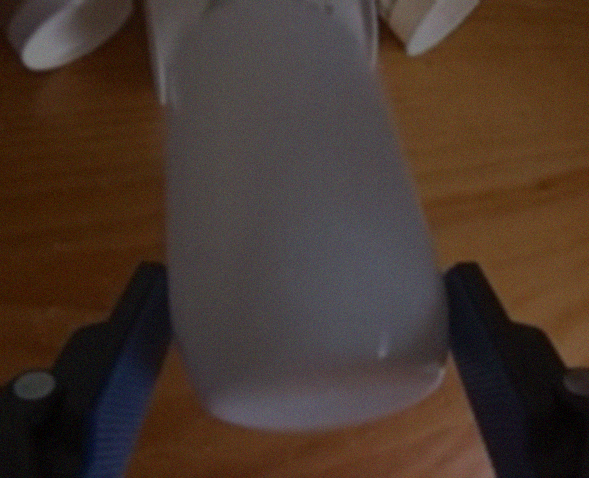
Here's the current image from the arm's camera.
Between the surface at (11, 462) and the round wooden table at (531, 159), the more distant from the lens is the round wooden table at (531, 159).
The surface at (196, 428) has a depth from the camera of 206 mm.
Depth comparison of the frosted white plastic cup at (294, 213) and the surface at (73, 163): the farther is the surface at (73, 163).
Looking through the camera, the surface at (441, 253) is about 259 mm away.
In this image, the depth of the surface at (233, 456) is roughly 208 mm.
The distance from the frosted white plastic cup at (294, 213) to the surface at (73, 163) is 154 mm.
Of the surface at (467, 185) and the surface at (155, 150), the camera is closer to the surface at (155, 150).
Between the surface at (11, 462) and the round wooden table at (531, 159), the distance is 295 mm.
